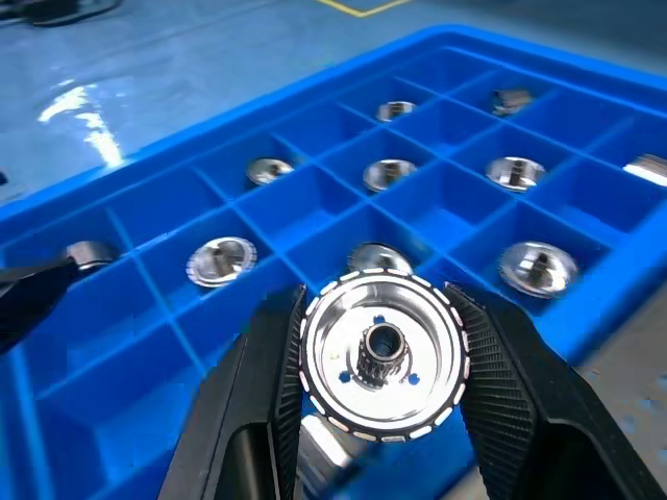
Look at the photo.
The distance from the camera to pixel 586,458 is 5.6 centimetres.
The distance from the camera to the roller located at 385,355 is 8.1 centimetres.
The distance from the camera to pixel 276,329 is 7.8 centimetres.
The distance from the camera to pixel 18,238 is 20.8 centimetres.
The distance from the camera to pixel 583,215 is 23.7 centimetres.
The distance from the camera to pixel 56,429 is 15.4 centimetres.
